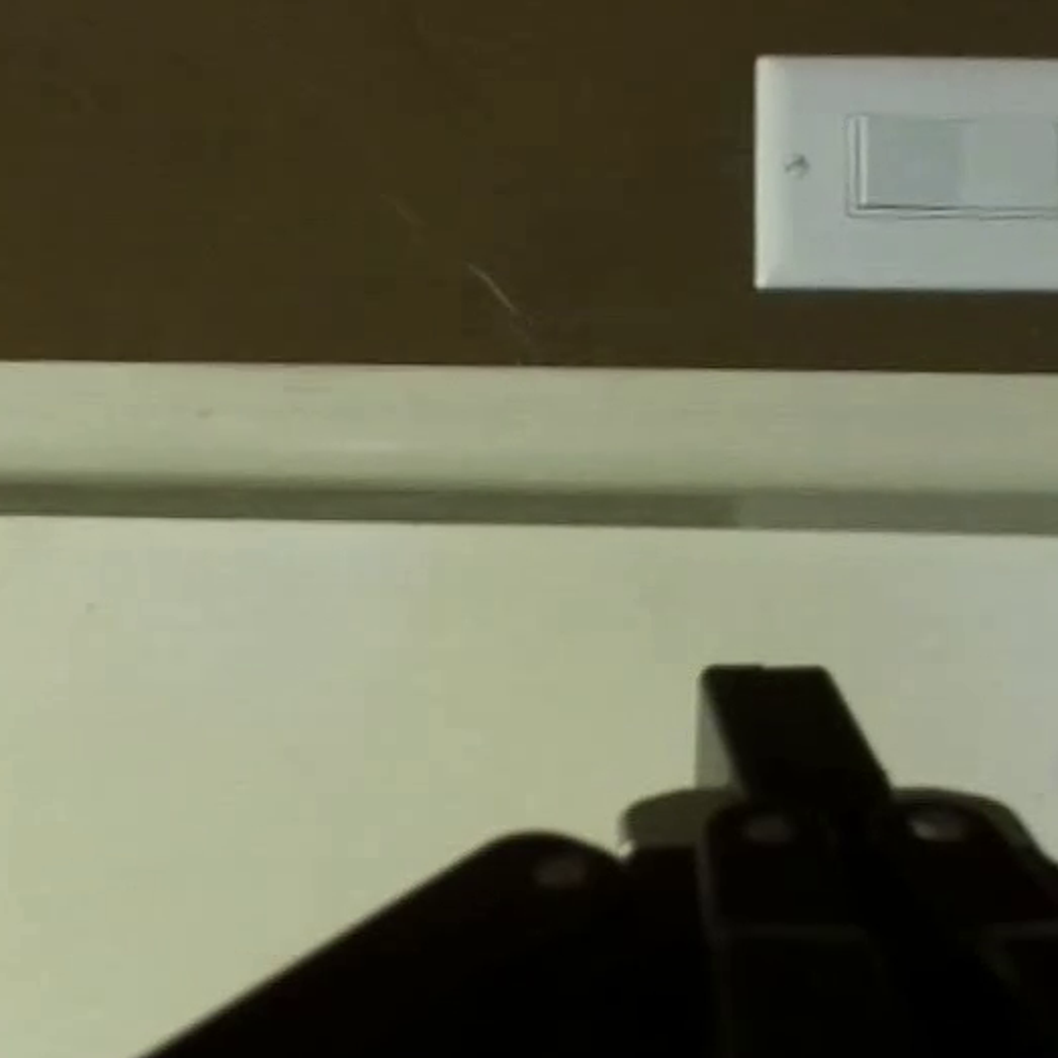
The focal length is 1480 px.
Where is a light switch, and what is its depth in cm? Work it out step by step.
Pixel: (961, 172)
Endpoints: (957, 288), (960, 59)
Size in the image = √((960 − 957)² + (288 − 59)²) = 229 px
True size ≈ 7.4 cm
Depth = focal length × true size / size in the image = 1480 × 7.4 / 229 = 47.8 cm
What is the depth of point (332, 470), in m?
0.432
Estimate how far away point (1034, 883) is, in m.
0.120
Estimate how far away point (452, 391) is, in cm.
43.4
